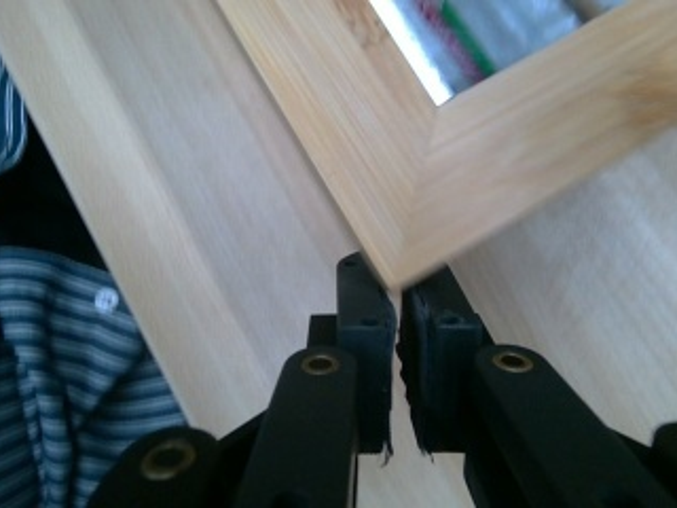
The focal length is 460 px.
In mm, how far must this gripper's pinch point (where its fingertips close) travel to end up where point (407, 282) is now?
23

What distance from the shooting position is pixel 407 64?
11.5 centimetres

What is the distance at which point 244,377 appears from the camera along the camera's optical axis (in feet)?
0.618

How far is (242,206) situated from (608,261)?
0.483ft

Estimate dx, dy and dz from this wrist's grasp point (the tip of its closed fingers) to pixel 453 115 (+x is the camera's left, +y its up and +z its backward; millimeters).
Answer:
(-17, 40, 0)

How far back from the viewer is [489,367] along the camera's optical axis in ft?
0.225

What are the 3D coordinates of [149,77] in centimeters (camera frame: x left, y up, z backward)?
(8.3, 7.7, -20.3)

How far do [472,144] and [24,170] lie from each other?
0.277m

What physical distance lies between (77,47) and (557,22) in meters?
0.200

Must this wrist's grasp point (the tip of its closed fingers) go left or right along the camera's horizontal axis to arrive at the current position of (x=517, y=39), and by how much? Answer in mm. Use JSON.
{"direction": "right", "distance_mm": 33}

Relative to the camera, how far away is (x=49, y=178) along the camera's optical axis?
0.282 meters

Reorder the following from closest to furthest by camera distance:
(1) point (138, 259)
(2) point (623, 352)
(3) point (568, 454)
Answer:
(3) point (568, 454) → (2) point (623, 352) → (1) point (138, 259)

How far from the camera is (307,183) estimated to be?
0.626ft

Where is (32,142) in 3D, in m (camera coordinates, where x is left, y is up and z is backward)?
(0.182, 0.066, -0.277)

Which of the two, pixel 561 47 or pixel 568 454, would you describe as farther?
pixel 561 47

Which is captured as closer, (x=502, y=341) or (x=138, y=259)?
(x=502, y=341)

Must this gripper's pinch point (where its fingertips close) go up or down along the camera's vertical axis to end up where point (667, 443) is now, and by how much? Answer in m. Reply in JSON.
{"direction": "down", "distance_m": 0.017}

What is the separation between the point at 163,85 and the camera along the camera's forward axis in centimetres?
20.2

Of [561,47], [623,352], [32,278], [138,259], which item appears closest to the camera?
[561,47]

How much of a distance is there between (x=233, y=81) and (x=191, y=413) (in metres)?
0.141

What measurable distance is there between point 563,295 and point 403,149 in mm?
103

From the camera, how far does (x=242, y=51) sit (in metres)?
0.199

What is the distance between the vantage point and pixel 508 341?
176mm

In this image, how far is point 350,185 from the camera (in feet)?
0.373

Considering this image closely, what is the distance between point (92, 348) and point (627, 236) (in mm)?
249

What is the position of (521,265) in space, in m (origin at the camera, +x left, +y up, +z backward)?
(-0.072, -0.005, -0.178)

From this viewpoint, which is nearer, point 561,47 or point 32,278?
point 561,47
